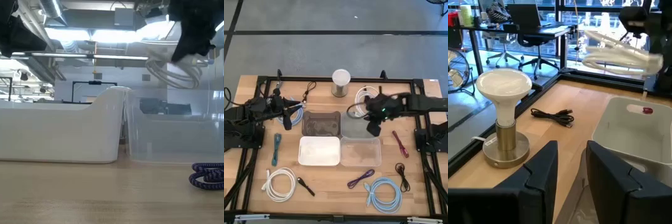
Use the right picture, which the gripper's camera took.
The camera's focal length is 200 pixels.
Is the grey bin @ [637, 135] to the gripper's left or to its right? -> Right
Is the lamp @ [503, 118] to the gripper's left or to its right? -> Left
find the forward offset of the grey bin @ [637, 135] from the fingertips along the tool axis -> 33.4 centimetres
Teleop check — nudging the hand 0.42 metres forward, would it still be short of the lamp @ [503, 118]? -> No
